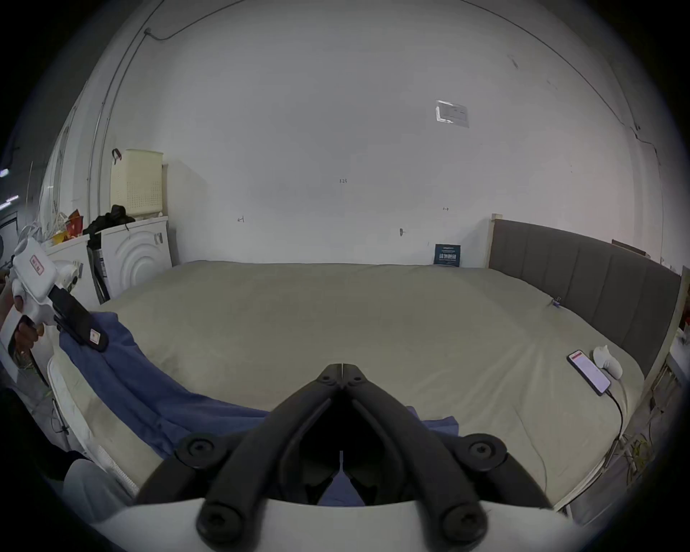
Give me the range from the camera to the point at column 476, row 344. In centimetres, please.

It's about 41 centimetres away.

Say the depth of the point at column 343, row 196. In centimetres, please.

Depth: 108 centimetres.

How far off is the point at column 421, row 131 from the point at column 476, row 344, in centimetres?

Best guess: 115 centimetres.

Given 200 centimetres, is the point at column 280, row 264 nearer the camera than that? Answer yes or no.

yes

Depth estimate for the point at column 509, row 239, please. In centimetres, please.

It's 86 centimetres away.

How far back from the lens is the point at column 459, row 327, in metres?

Estimated at 0.48 metres.

